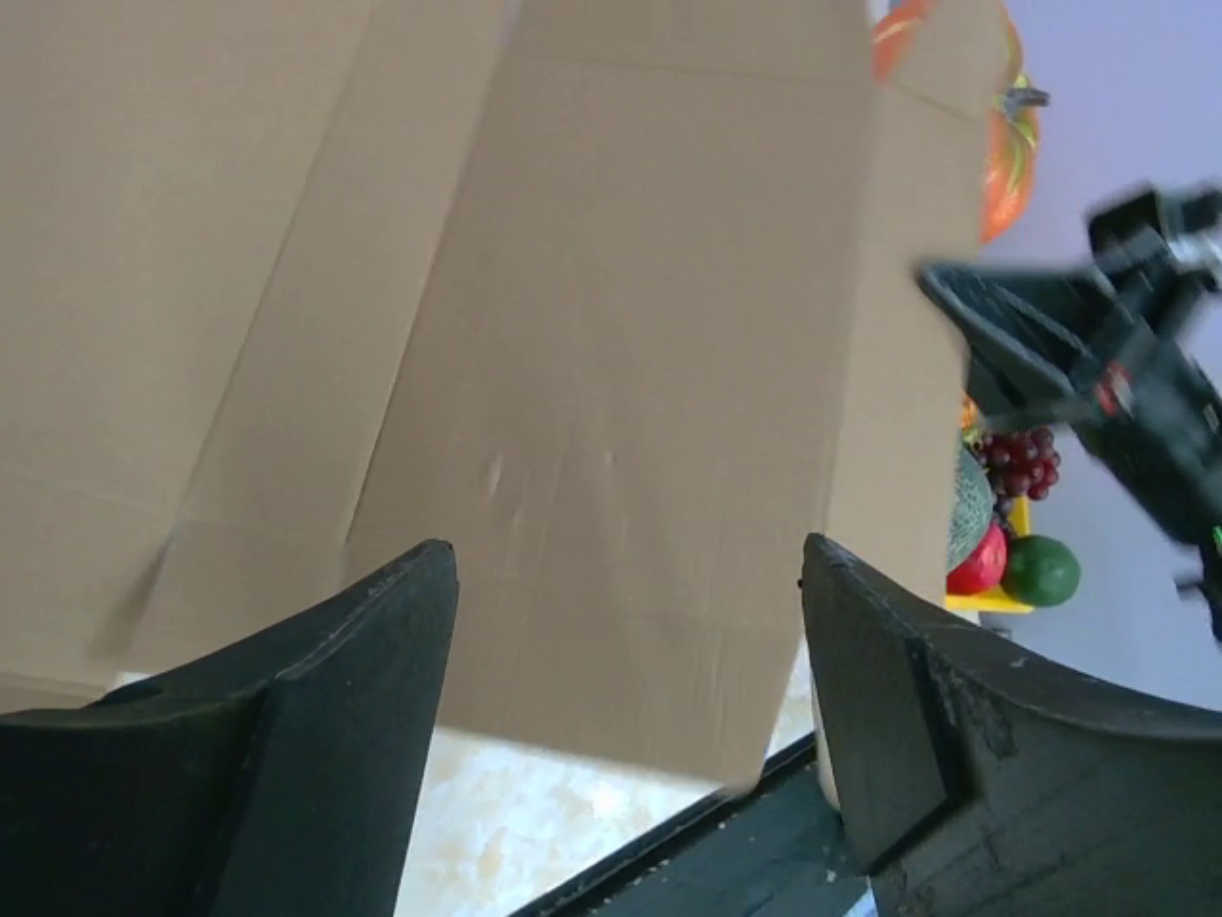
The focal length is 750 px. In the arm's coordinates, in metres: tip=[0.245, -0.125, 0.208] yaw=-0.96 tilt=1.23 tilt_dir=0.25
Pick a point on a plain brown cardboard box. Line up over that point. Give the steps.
Plain brown cardboard box: pixel (676, 363)
Going straight down, the gripper lands at: (267, 584)
Gap right in the picture ≈ 0.121 m
Gap up in the picture ≈ 0.092 m
Picture right, in the arm's axes = (cos(yaw), sin(yaw)) = (cos(-0.96), sin(-0.96)) = (0.574, -0.819)
Picture up, in the arm's axes = (-sin(yaw), cos(yaw)) = (0.819, 0.574)
Move = gap right × picture right + gap up × picture up = 0.121 × (0.574, -0.819) + 0.092 × (0.819, 0.574) = (0.145, -0.046) m
Goal = tip + move = (0.245, -0.125) + (0.145, -0.046) = (0.390, -0.171) m
Distance to move = √(0.145² + (-0.046)²) = 0.152 m
Lined up before the move (within 0.02 m)? 0.152 ≥ 0.02, so no
